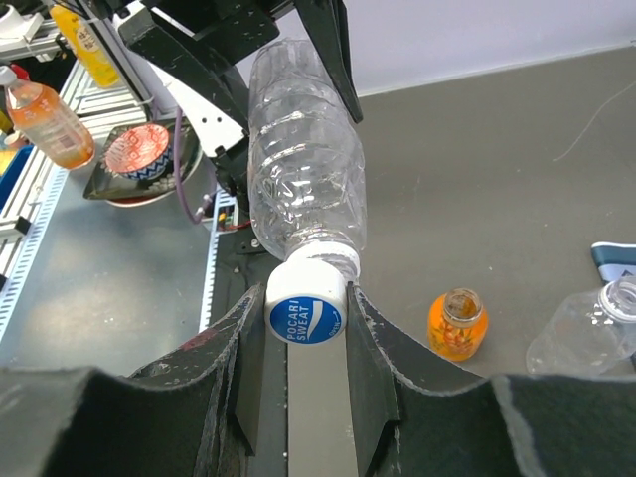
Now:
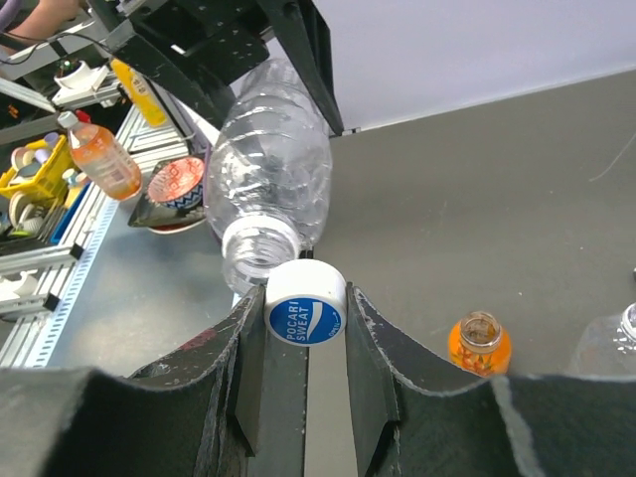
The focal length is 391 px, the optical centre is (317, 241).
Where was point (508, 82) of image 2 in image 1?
[477, 59]
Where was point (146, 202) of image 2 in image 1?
[102, 172]
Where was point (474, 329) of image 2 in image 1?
[456, 304]
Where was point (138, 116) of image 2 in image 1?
[84, 74]
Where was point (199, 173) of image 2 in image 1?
[162, 142]
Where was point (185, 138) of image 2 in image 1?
[142, 102]
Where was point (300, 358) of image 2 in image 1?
hidden
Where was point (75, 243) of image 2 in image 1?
[20, 216]
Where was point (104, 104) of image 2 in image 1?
[41, 58]
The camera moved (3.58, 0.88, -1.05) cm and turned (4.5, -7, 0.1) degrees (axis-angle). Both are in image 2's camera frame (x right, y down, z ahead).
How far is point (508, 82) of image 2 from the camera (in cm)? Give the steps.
Same point in image 1: (477, 59)
Lens distortion: small
With the camera's turn undone = (477, 59) rotated by (-4.5, 7, -0.1) degrees = (529, 85)
Disparity in x = 529 - 508 = 21 px
Pixels from centre = 529 - 317 = 212 px
Depth = (focal length × move right - pixels from centre × move ahead) / disparity = (391 × 3.58 - 212 × (-1.05)) / 21 = (1399.78 - (-222.6)) / 21 = 1622.38 / 21 = 77.3 cm
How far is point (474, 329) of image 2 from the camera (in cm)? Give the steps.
Same point in image 1: (456, 304)
Lens distortion: small
With the camera's turn undone = (456, 304) rotated by (-4.5, 7, -0.1) degrees = (516, 340)
Disparity in x = 516 - 474 = 42 px
Pixels from centre = 516 - 317 = 199 px
Depth = (focal length × move right - pixels from centre × move ahead) / disparity = (391 × 3.58 - 199 × (-1.05)) / 42 = (1399.78 - (-208.95)) / 42 = 1608.73 / 42 = 38.3 cm
